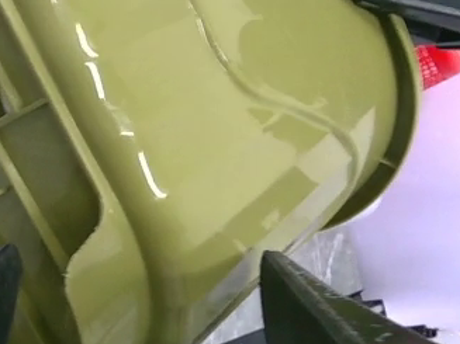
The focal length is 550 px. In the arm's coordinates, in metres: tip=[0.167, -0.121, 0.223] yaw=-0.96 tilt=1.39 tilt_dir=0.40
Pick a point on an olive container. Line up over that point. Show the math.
Olive container: pixel (190, 62)
Spot straight below the gripper: (136, 257)
Error right in the image: about -0.019 m (measured in the arm's xy plane; from this camera angle, the point appears right of the landing spot)
Error up in the image: about 0.038 m
Image right, in the arm's axes = (cos(yaw), sin(yaw)) = (cos(-0.96), sin(-0.96)) = (0.574, -0.819)
Image up, in the arm's axes = (-sin(yaw), cos(yaw)) = (0.819, 0.574)
Move = error right * image right + error up * image up = -0.019 * (0.574, -0.819) + 0.038 * (0.819, 0.574) = (0.020, 0.037) m
Target = tip + move = (0.167, -0.121) + (0.020, 0.037) = (0.187, -0.084) m
Distance to move = sqrt(0.020^2 + 0.037^2) = 0.042 m
Lined up to begin with (within 0.02 m)? 0.042 >= 0.02, so no
